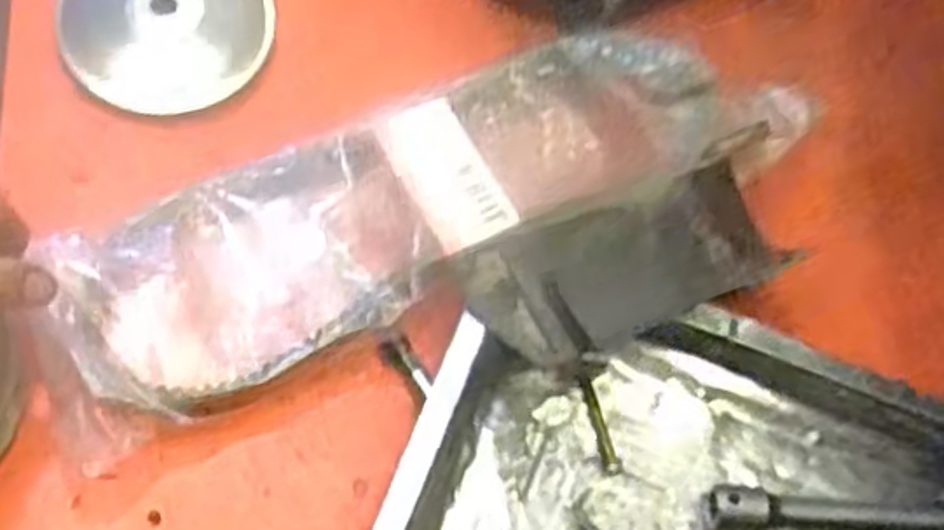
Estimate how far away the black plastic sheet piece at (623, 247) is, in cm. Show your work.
Opposite edges: (473, 316), (746, 204)
Real size ≈ 13.8 cm
Size in pixels = √((746 - 473)² + (316 - 204)²) = 295 px
Focal length ≈ 1070 px
Distance = focal length × real size / size in pixels = 1070 × 13.8 / 295 = 50.1 cm
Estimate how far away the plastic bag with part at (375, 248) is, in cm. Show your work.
Opposite edges: (56, 412), (794, 89)
Real size ≈ 39.3 cm
Size in pixels = √((794 - 56)² + (412 - 89)²) = 806 px
Distance = focal length × real size / size in pixels = 1070 × 39.3 / 806 = 52.2 cm
